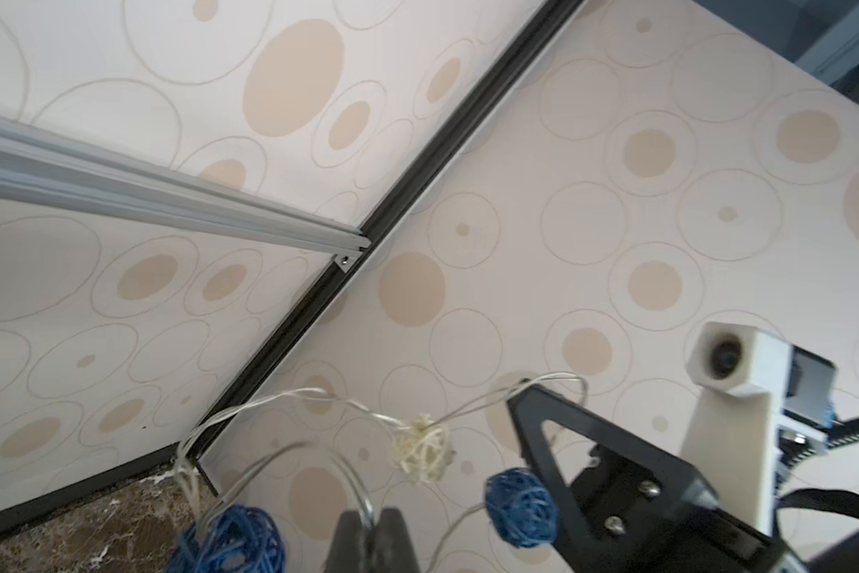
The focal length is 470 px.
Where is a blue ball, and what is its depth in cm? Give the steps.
Location: (520, 505)
Endpoints: (493, 524), (550, 495)
Apparent size = √((550 − 493)² + (524 − 495)²) = 64 px
Physical size ≈ 2.6 cm
Distance from the camera = focal length × physical size ÷ apparent size = 470 × 2.6 ÷ 64 = 19.1 cm
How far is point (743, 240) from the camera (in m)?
0.554
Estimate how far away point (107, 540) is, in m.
0.573
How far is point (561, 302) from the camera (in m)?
0.627
